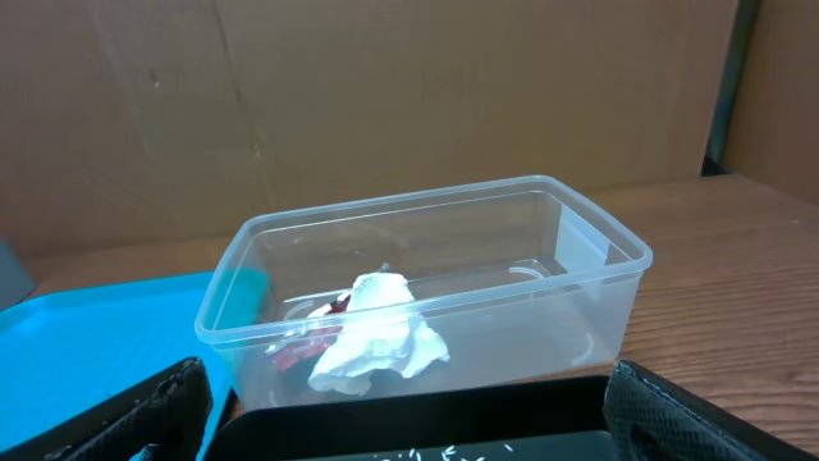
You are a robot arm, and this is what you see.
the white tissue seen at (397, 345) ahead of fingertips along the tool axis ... 0.16m
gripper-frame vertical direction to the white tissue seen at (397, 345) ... down
